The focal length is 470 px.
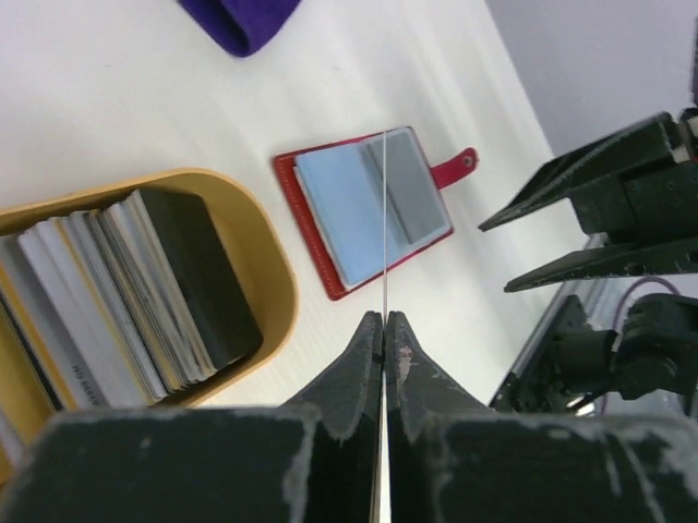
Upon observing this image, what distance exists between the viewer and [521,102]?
0.59 m

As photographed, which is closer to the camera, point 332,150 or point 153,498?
point 153,498

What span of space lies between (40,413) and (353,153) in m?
0.25

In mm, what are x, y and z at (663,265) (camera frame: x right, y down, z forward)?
(181, 2, 255)

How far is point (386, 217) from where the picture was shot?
36.1 cm

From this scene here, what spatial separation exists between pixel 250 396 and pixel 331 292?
0.09 meters

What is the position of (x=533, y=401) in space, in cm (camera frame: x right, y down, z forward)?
(17.8, 13.5, 43.8)

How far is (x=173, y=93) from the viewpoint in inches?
11.09

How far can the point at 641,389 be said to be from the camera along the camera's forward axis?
0.40 m

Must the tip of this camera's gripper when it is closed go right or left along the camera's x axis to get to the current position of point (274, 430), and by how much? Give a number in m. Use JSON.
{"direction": "left", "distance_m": 0.017}

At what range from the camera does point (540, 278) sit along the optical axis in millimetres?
293

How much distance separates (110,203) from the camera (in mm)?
220

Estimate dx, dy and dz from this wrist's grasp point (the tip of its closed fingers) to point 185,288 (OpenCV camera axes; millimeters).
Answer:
(-83, -7, 67)

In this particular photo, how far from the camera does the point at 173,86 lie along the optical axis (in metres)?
0.28

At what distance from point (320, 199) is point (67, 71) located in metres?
0.15

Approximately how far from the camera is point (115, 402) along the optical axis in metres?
0.20

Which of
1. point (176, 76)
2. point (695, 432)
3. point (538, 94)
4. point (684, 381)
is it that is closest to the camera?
point (695, 432)

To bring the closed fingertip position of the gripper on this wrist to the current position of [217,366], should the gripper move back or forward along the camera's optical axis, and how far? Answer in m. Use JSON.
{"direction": "forward", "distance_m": 0.065}

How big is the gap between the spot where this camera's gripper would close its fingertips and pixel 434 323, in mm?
244

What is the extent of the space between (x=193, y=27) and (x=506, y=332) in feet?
1.18

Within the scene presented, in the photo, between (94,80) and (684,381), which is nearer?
(94,80)

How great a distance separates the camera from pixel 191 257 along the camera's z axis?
0.22 m

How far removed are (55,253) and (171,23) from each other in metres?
0.17

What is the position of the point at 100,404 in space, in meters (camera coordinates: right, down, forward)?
(-0.098, 0.057, 0.196)

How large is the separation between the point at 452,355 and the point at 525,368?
4.21 inches

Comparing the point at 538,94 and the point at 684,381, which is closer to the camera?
the point at 684,381

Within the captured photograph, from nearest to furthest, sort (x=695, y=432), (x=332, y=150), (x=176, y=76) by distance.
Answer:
(x=695, y=432)
(x=176, y=76)
(x=332, y=150)
